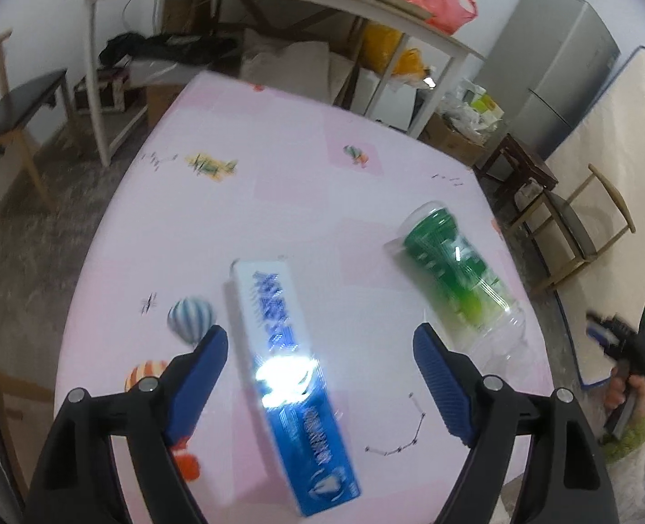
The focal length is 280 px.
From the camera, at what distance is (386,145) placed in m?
0.47

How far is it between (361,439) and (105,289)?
25.5cm

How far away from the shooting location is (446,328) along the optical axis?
0.28m

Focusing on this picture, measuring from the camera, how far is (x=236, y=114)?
39.7cm

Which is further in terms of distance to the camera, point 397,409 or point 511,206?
point 511,206

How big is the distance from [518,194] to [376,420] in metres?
2.01

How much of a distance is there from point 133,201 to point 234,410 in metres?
0.24

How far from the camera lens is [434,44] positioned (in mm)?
525

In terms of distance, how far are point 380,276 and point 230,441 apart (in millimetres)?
219

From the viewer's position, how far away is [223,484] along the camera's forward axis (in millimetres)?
145

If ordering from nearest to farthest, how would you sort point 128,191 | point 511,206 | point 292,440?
point 292,440, point 128,191, point 511,206

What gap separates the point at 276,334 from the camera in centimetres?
19.4

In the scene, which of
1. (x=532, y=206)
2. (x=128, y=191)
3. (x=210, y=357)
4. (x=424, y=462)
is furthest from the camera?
(x=532, y=206)

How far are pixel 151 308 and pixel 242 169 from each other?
20.4cm

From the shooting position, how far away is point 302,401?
0.17 meters

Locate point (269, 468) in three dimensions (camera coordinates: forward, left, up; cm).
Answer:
(16.3, 3.9, -15.4)

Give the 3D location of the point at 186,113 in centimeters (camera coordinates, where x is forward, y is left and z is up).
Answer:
(36.7, 22.2, 24.1)

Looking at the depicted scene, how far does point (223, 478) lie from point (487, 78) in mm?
2384

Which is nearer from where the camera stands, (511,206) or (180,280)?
(180,280)

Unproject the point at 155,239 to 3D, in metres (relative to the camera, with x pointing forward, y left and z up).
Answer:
(0.236, 0.162, 0.022)

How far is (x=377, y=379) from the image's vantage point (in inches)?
9.10

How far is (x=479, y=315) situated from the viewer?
26.0cm

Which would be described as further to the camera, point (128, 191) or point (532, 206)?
point (532, 206)
